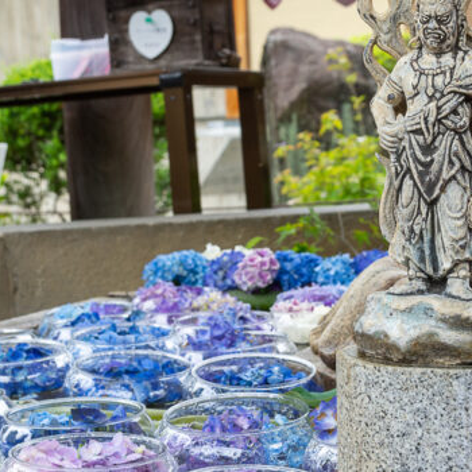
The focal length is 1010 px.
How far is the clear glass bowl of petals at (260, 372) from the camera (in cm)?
201.8
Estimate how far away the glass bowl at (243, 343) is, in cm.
254.1
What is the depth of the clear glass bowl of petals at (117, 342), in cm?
250.0
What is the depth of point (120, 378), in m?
2.105
